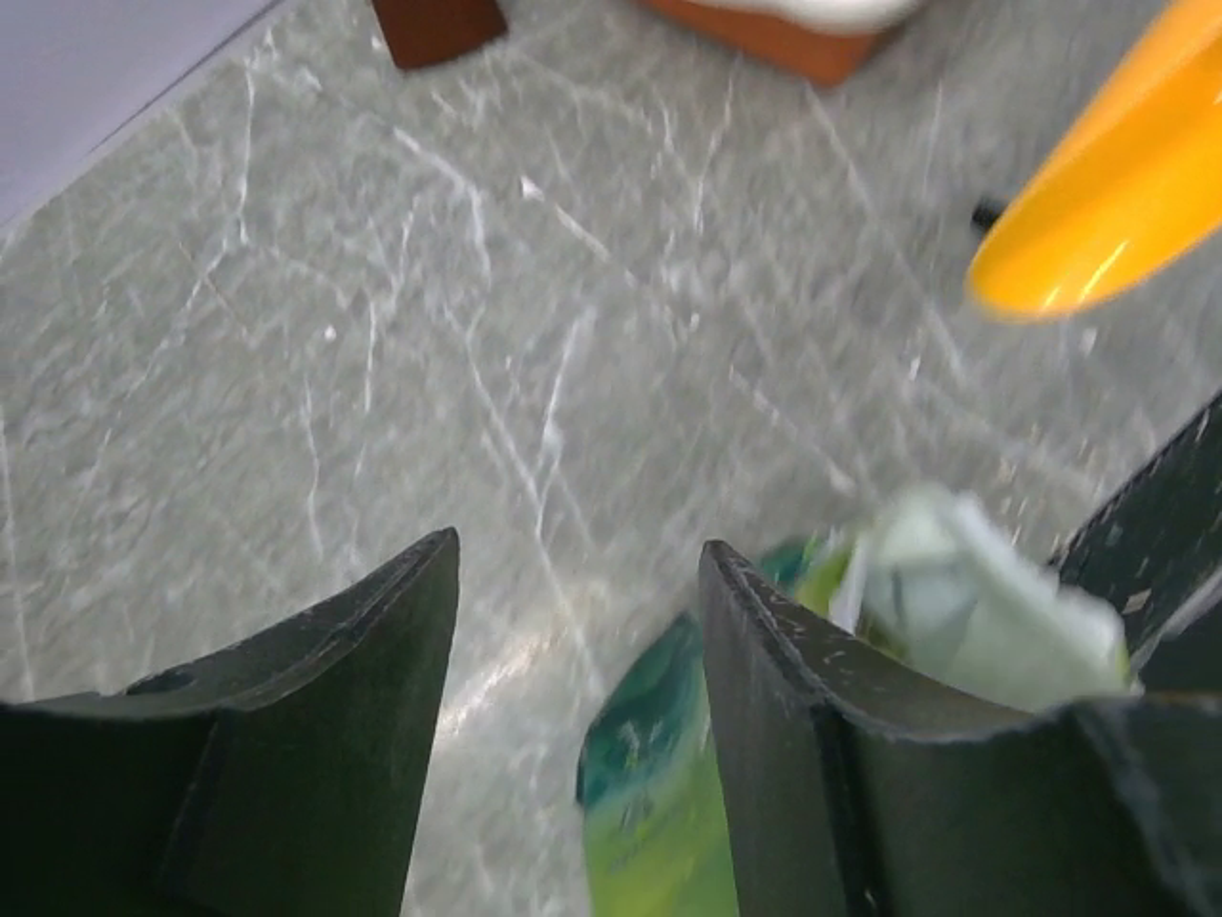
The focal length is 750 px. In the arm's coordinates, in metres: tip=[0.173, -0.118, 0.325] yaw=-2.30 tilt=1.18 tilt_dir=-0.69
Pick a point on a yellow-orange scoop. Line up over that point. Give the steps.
Yellow-orange scoop: pixel (1127, 195)
Going straight down, the gripper lands at: (650, 640)
Offset right in the image: about 0.146 m
Offset up in the image: about 0.108 m
Image right, in the arm's axes = (cos(yaw), sin(yaw)) = (cos(-2.30), sin(-2.30)) = (-0.666, -0.746)
Image up, in the arm's axes = (-sin(yaw), cos(yaw)) = (0.746, -0.666)
Move = offset right * image right + offset up * image up = 0.146 * (-0.666, -0.746) + 0.108 * (0.746, -0.666) = (-0.017, -0.181) m
Goal = tip + move = (0.173, -0.118) + (-0.017, -0.181) = (0.156, -0.299) m
Distance to move = sqrt((-0.017)^2 + (-0.181)^2) = 0.182 m
Already lined up (within 0.02 m)? 0.182 >= 0.02, so no
